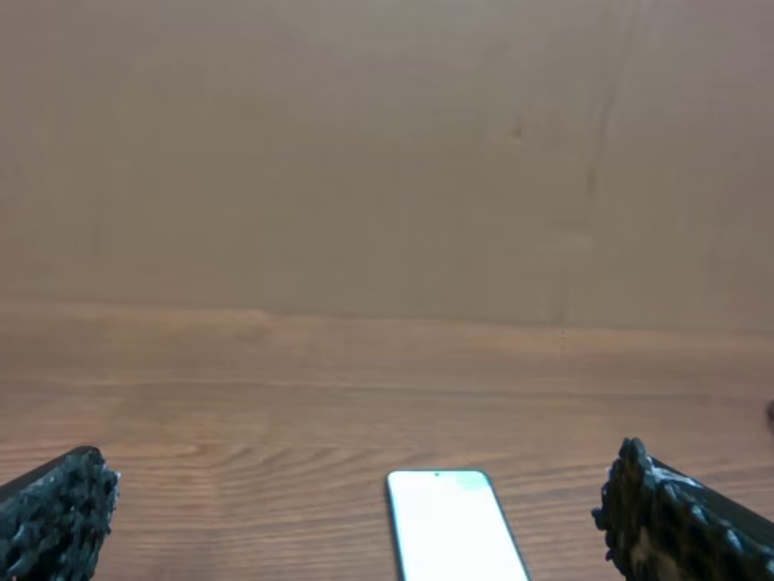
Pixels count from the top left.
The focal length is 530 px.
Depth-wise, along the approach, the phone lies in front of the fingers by 16 cm.
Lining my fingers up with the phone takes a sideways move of 5 cm to the right.
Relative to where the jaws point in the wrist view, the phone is 21 cm down.
